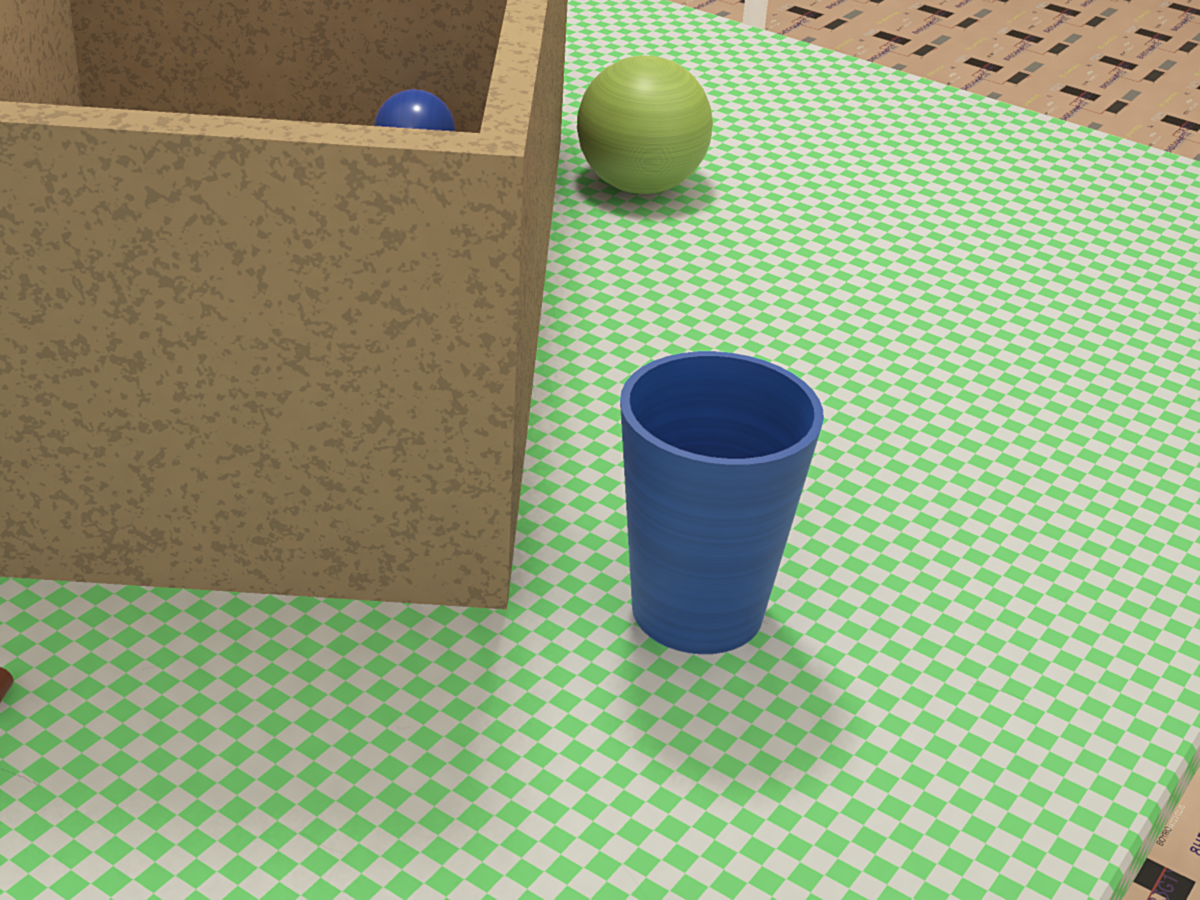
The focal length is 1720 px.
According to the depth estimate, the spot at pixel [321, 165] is 49.7 cm from the camera.
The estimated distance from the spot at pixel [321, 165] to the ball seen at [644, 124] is 33.7 cm.
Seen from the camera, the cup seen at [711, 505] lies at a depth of 53.2 cm.
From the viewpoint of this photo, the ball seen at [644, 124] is 81.0 cm away.
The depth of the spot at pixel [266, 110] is 88.3 cm.
